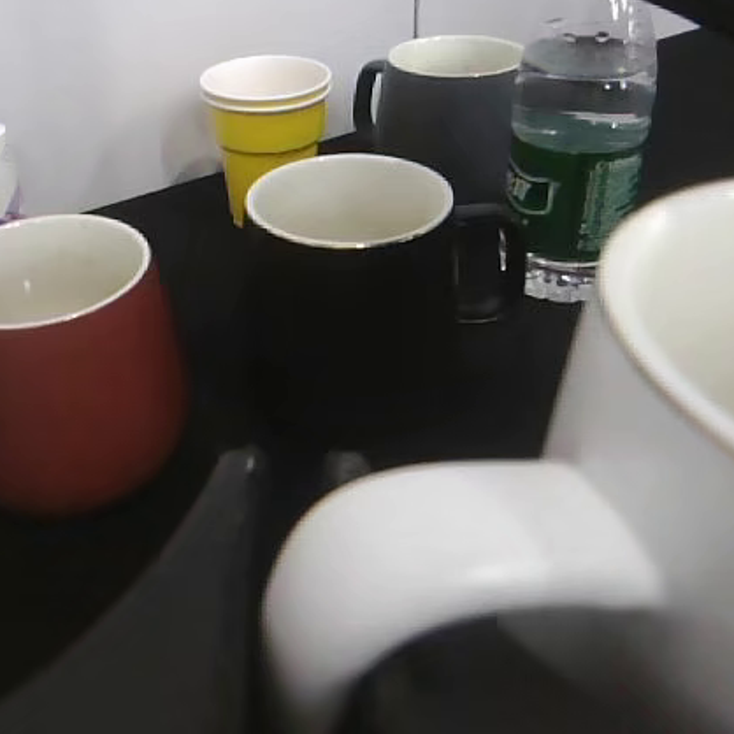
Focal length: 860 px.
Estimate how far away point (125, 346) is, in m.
0.28
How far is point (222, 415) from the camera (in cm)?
34.3
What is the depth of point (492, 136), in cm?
46.8
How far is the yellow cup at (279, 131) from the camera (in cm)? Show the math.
Actual span ~ 6.0 cm
Opposite edges: (219, 147), (325, 120)
Span in pixels = sqrt((325 - 219)**2 + (147 - 120)**2) = 109 px
Distance from the camera = focal length * actual span / span in pixels = 860 * 6.0 / 109 = 47.3 cm
